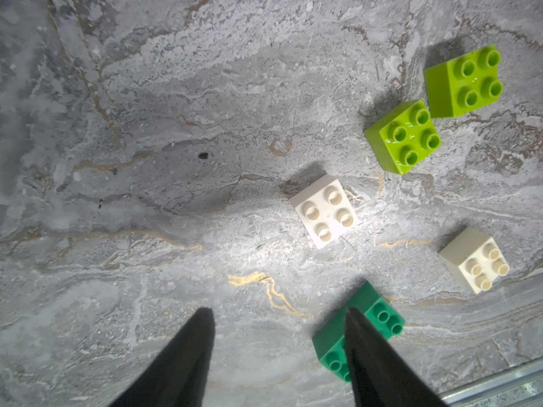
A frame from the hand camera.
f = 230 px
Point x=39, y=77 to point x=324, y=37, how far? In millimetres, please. 163 millimeters
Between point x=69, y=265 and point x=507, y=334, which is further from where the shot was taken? Point x=507, y=334
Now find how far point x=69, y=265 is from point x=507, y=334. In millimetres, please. 364 millimeters
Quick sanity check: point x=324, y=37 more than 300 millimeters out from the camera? No
